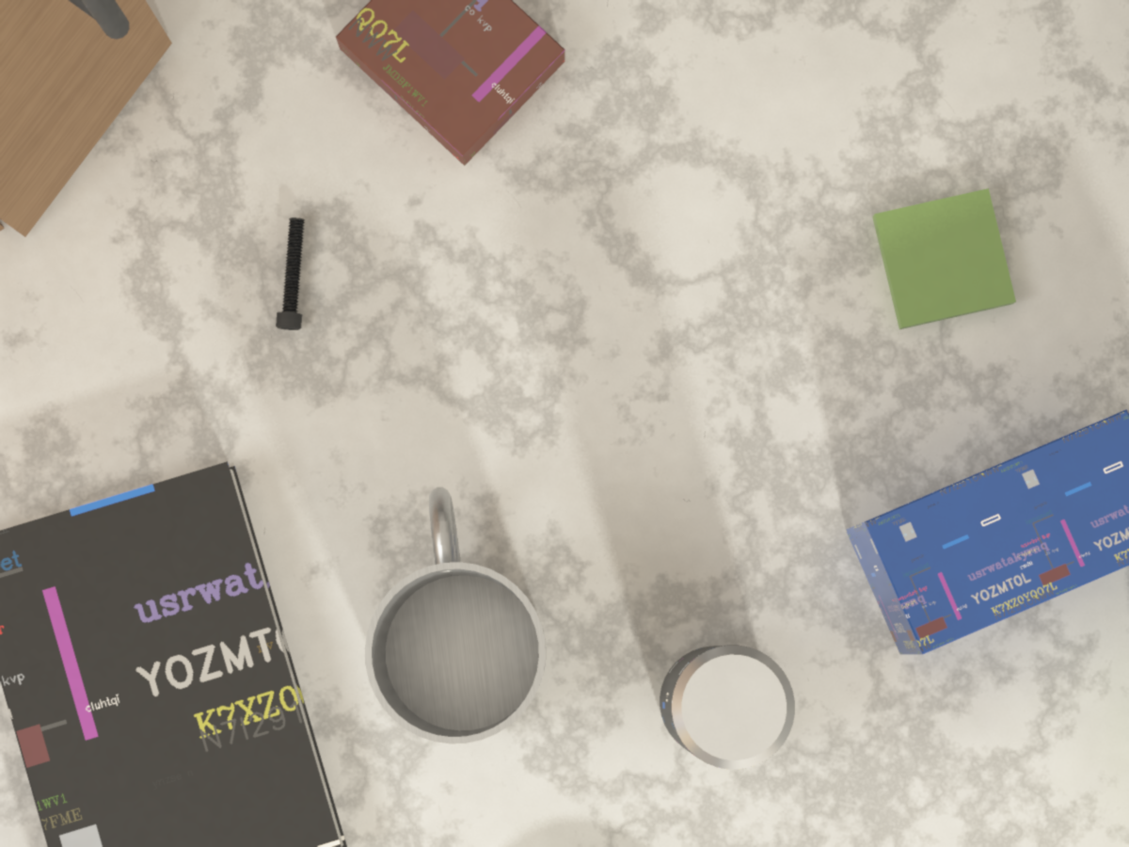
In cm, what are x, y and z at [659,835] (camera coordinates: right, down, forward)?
(4.5, 19.6, 122.5)

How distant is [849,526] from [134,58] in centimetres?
40.8

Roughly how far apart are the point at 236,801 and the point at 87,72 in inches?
13.49

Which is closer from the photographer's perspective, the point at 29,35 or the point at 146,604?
the point at 29,35

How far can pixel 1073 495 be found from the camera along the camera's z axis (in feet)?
3.817

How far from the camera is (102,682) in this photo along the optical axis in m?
1.202

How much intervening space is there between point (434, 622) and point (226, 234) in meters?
0.214

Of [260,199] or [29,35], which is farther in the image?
[260,199]

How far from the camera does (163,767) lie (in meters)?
1.198

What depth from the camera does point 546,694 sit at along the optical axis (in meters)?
1.231

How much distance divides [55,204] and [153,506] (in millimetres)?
161

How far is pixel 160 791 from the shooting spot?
47.14 inches

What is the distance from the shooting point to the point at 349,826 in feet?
4.019

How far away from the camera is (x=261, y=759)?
47.20 inches

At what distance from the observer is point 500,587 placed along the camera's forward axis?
4.040 ft

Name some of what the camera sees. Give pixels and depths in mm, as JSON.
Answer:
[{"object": "bolt", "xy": [292, 279], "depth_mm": 1239}, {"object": "tile", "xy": [944, 259], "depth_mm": 1242}]

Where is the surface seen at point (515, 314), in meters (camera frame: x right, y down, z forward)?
(-0.024, -0.053, 1.247)
